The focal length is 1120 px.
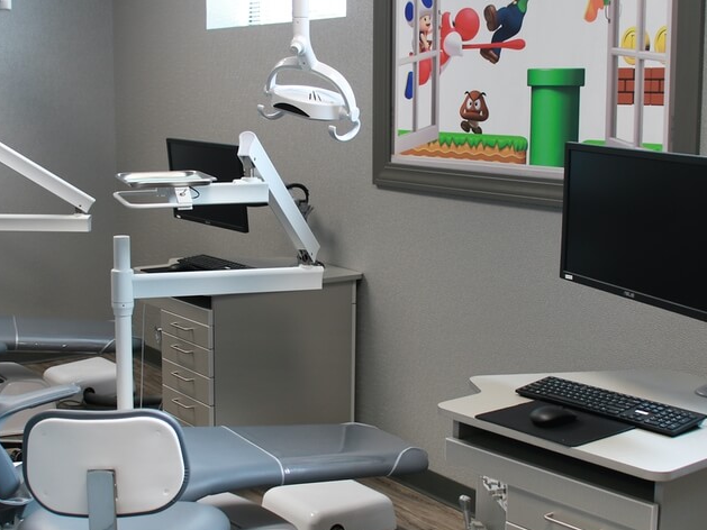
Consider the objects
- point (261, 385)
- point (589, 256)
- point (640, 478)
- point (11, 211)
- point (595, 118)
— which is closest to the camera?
point (640, 478)

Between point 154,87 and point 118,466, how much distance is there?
11.9 feet

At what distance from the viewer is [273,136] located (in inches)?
180

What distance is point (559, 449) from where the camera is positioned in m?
2.21

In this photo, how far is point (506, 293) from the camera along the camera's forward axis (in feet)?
11.4

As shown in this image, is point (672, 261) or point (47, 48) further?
point (47, 48)

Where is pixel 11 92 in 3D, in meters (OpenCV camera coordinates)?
(-1.69, -0.85, 5.50)

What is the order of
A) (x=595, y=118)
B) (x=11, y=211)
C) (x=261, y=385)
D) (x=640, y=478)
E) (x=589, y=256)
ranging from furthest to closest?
(x=11, y=211) > (x=261, y=385) > (x=595, y=118) > (x=589, y=256) > (x=640, y=478)

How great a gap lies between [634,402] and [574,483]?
28cm

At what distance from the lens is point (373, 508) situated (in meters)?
3.50

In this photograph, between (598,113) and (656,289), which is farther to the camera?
(598,113)

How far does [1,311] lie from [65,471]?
3.76m

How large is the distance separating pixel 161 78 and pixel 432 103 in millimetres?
2044

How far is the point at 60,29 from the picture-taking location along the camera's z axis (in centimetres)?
562

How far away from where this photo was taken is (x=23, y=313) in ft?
18.5

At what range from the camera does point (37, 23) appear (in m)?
5.54

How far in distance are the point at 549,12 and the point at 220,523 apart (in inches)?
69.5

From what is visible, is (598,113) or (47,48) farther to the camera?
(47,48)

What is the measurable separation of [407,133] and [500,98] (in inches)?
18.1

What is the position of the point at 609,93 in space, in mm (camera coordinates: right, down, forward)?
(701, -470, 3094)

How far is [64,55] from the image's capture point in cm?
565

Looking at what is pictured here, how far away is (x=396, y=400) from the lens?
400 cm

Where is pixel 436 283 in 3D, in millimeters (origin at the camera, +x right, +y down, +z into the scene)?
(276, 61, 3753)
